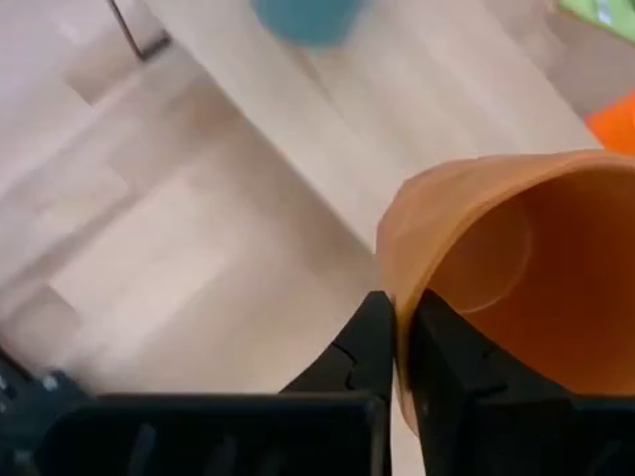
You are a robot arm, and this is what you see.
distance camera to the spot at pixel (189, 171): 415mm
proximity winner the spot at pixel (437, 82) vs the spot at pixel (80, 102): the spot at pixel (437, 82)
straight-line distance the spot at pixel (574, 118) to the spot at pixel (189, 171): 336mm
range to the spot at pixel (574, 118): 317mm
point-to-point distance the spot at pixel (437, 82)–the spot at pixel (228, 93): 146mm
farther from lens, the spot at pixel (228, 93) or the spot at pixel (21, 236): the spot at pixel (21, 236)
the spot at pixel (193, 150) z distance from camera: 418mm
the spot at pixel (80, 102) to the spot at pixel (193, 150) straight line: 107mm
